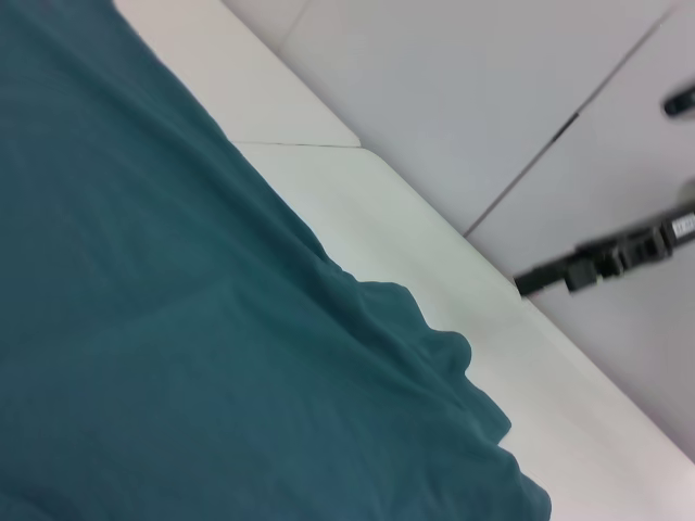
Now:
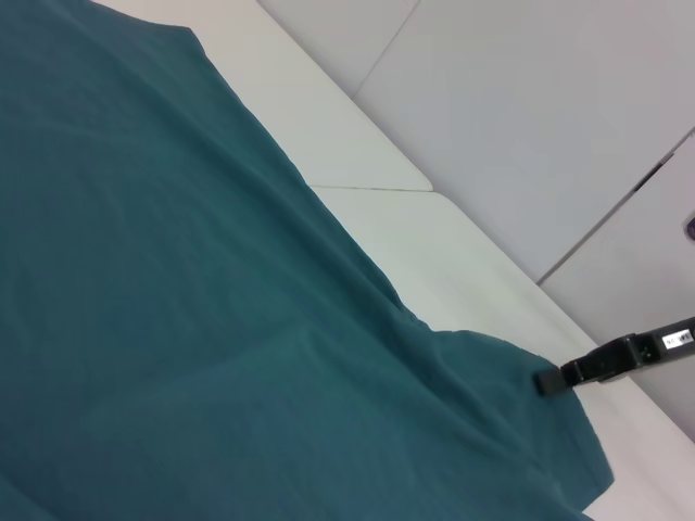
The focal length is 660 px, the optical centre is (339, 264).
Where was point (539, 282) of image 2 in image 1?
[466, 234]
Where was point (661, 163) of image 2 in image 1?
[578, 113]
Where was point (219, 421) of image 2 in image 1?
[137, 375]
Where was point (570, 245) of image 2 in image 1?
[494, 197]
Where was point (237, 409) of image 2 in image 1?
[155, 363]
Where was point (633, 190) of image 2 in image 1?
[552, 140]
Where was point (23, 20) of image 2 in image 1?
out of view
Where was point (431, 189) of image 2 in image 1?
[359, 145]
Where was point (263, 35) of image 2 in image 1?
out of view
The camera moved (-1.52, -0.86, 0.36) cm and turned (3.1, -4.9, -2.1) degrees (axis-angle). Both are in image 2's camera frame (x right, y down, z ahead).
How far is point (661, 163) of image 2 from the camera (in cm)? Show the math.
Same point in image 1: (578, 113)
Lens distortion: small
Without the rotation = (578, 113) rotated by (-3.1, 4.9, 2.1) degrees = (646, 156)
Parallax in x = 646 − 661 = -15 px
Pixels from centre = 646 − 339 = 307 px
Depth = (focal length × move right − pixels from centre × move ahead) ÷ parallax = (660 × (-1.52) − 307 × 0.36) ÷ (-15) = (-1003.2 − 110.52) ÷ (-15) = -1113.72 ÷ (-15) = 74.2 cm
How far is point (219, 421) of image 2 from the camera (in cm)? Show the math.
Same point in image 1: (137, 375)
Lens distortion: small
Without the rotation = (137, 375) rotated by (-3.1, 4.9, 2.1) degrees = (191, 403)
Parallax in x = 191 − 219 = -28 px
Pixels from centre = 191 − 339 = -148 px
Depth = (focal length × move right − pixels from centre × move ahead) ÷ parallax = (660 × (-1.52) − (-148) × 0.36) ÷ (-28) = (-1003.2 − (-53.28)) ÷ (-28) = -949.92 ÷ (-28) = 33.9 cm
